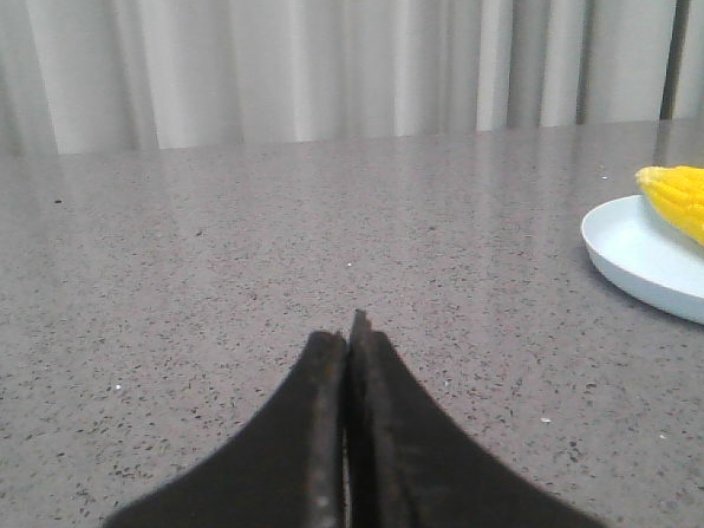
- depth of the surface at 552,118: 771mm
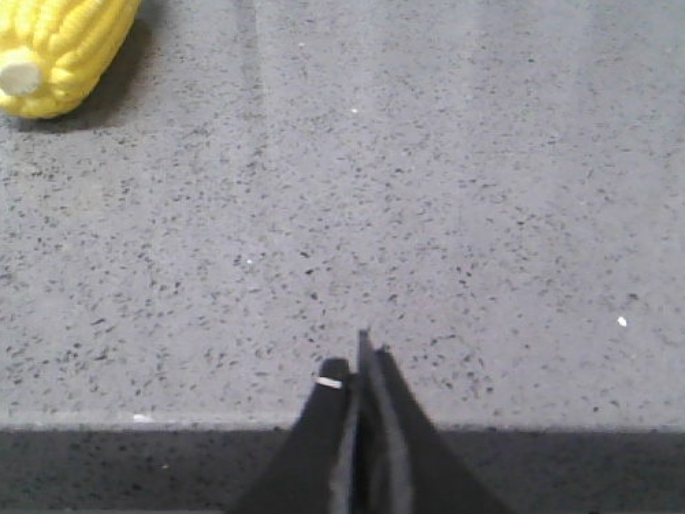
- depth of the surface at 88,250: 220mm
